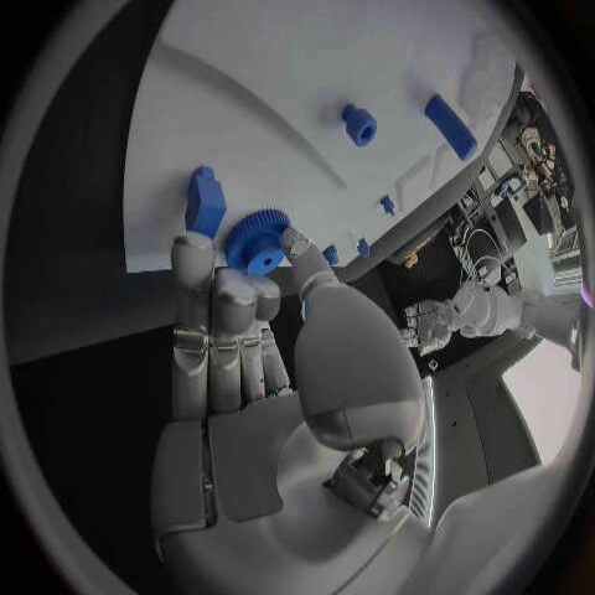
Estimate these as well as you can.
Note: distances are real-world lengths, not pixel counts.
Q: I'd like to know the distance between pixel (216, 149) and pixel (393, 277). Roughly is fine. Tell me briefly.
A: About 2744 millimeters.
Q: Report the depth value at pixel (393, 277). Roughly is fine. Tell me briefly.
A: About 2291 millimeters.
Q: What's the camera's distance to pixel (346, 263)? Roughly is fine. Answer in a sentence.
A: Pixel (346, 263) sits about 369 millimeters away.
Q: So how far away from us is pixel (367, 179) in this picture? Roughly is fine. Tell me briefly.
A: Somewhere near 134 millimeters.
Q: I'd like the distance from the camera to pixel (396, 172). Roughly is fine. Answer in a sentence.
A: It's 140 millimeters away.
